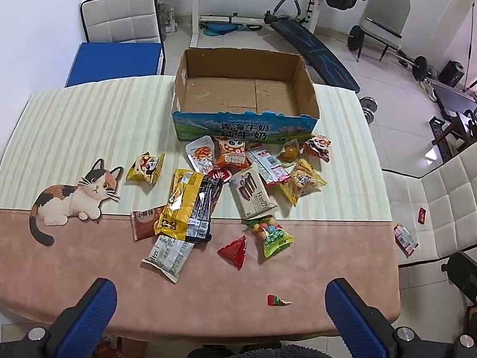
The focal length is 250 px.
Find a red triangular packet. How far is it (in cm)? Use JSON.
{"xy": [234, 252], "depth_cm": 50.8}
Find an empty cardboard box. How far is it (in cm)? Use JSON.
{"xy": [291, 69], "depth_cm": 62.1}
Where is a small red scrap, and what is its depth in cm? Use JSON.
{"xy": [276, 300], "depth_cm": 48.1}
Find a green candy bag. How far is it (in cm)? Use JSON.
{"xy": [272, 237], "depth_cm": 50.1}
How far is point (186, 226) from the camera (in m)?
0.512
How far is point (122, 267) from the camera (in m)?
0.496
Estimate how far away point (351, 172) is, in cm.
57.7
